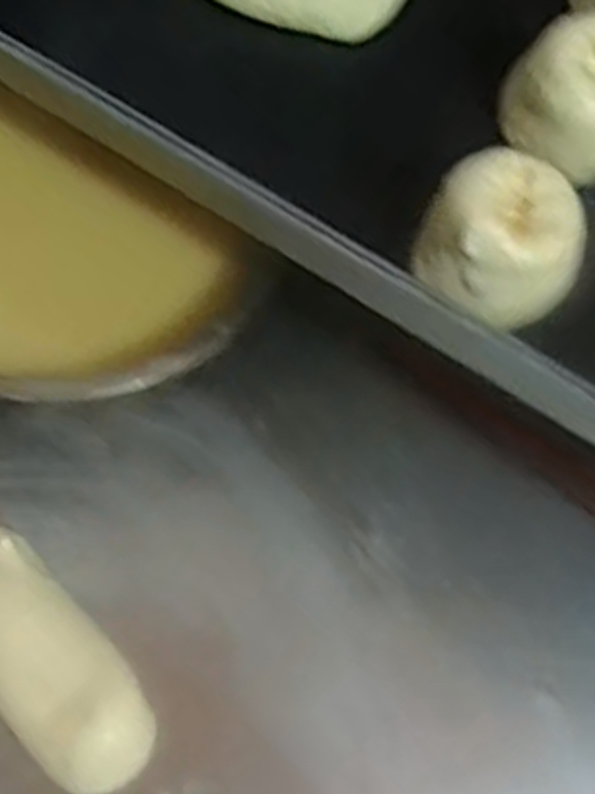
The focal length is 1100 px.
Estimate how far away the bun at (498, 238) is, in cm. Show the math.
Endpoints: (547, 164), (463, 314)
Physical size ≈ 6.7 cm
Size in pixels = √((547 − 463)² + (314 − 164)²) = 172 px
Depth = focal length × physical size ÷ size in pixels = 1100 × 6.7 ÷ 172 = 42.8 cm
